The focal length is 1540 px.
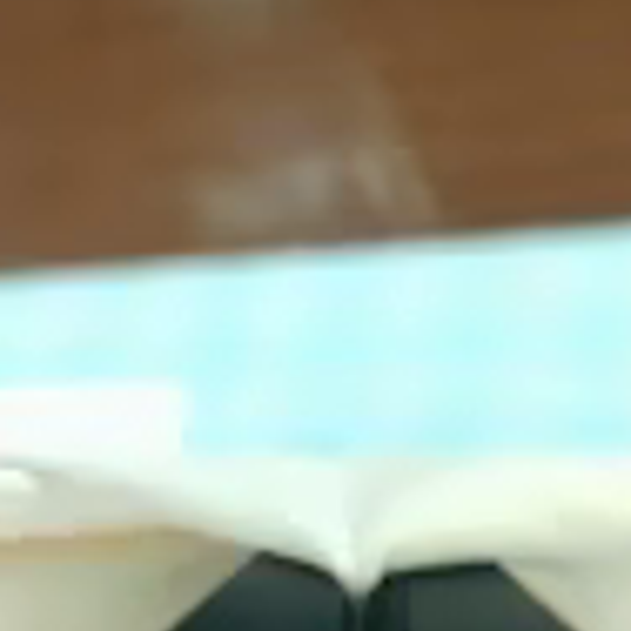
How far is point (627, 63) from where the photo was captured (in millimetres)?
2011

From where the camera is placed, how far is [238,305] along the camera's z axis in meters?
0.950

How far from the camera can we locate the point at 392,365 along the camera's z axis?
0.878 meters

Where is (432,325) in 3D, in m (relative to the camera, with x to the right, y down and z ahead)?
(0.068, 0.006, 0.890)

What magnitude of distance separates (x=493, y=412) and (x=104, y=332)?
10.58 inches

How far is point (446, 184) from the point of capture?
193.5 centimetres

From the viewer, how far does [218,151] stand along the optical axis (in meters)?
2.086

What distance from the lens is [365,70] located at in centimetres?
213.9

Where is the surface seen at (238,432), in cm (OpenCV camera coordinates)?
(-4.4, 6.6, 87.9)

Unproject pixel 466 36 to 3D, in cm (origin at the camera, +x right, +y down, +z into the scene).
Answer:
(21.2, -39.1, 213.7)

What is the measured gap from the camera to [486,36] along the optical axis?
2126mm

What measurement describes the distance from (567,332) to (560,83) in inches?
47.94

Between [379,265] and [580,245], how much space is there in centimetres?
12.3

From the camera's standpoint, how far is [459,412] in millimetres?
841

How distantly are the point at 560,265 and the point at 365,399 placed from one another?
0.140 meters

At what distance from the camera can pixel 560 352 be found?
850 millimetres

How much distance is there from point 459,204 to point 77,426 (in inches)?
41.53
